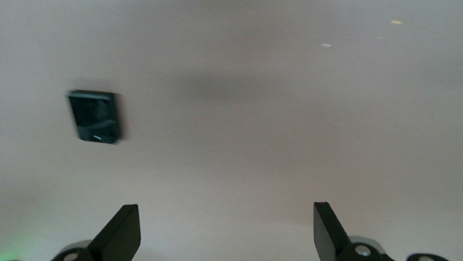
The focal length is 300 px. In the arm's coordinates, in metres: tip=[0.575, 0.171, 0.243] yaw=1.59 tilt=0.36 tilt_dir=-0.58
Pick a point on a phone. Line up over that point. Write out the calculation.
Phone: pixel (95, 117)
Going straight down, the gripper lands at: (275, 72)
Offset right in the image ≈ -0.273 m
Offset up in the image ≈ -0.081 m
Image right, in the arm's axes = (cos(yaw), sin(yaw)) = (cos(1.59), sin(1.59)) = (-0.019, 1.000)
Image up, in the arm's axes = (-sin(yaw), cos(yaw)) = (-1.000, -0.019)
Move = offset right · image right + offset up · image up = -0.273 · (-0.019, 1.000) + (-0.081) · (-1.000, -0.019) = (0.086, -0.271) m
New position = tip + move = (0.575, 0.171) + (0.086, -0.271) = (0.661, -0.100) m
Length of the move = √(0.086² + (-0.271)²) = 0.284 m
Lined up before the move (within 0.02 m)? 0.284 ≥ 0.02, so no
